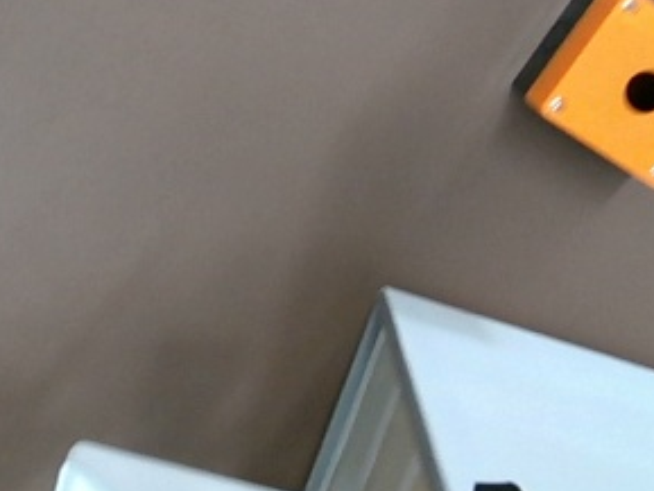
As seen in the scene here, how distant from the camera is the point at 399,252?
0.526 m

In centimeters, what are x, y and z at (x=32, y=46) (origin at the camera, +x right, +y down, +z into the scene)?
(-16.4, -11.1, 47.2)

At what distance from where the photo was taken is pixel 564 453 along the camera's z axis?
400mm

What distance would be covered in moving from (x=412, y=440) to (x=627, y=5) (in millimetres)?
228

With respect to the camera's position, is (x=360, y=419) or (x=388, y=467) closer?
(x=388, y=467)

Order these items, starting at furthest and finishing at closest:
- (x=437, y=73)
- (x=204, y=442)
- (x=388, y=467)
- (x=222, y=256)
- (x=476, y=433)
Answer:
(x=204, y=442)
(x=222, y=256)
(x=437, y=73)
(x=388, y=467)
(x=476, y=433)

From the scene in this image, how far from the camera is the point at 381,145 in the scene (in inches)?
19.76

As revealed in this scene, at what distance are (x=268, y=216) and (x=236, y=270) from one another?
4.0cm

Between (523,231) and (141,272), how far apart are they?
0.228 m

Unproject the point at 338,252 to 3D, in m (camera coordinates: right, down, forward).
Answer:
(0.006, 0.003, 0.525)

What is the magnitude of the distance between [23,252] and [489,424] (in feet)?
0.946

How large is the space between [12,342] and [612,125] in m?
0.370

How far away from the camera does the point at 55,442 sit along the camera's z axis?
1.852 feet

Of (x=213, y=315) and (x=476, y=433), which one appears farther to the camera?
(x=213, y=315)

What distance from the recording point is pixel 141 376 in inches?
21.64

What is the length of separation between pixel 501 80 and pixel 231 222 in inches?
6.86

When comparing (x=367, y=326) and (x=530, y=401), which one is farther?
(x=367, y=326)

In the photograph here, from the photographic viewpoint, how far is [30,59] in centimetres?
47.5

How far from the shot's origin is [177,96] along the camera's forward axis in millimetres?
486

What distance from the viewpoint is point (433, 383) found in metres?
0.422

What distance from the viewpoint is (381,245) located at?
52.4cm

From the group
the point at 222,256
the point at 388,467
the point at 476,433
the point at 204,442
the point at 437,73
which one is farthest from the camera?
the point at 204,442

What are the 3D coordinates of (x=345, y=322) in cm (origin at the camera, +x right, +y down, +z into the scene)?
(1.0, 4.6, 54.1)
